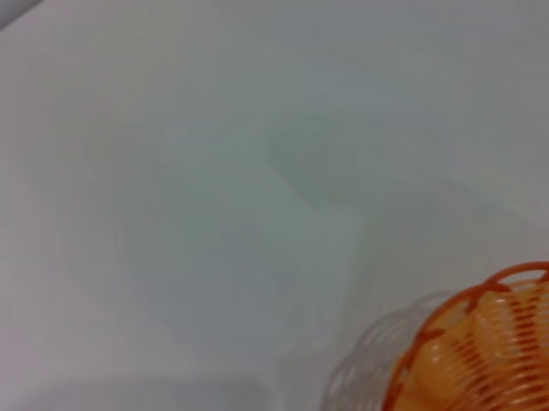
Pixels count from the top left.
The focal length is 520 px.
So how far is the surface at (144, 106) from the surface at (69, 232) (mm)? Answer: 86
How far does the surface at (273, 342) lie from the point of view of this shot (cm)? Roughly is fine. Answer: 23
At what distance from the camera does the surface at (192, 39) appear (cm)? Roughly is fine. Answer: 33
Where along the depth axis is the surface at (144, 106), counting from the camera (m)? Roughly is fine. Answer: 0.30
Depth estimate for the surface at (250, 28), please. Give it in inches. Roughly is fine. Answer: 13
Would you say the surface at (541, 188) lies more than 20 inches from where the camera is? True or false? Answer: false
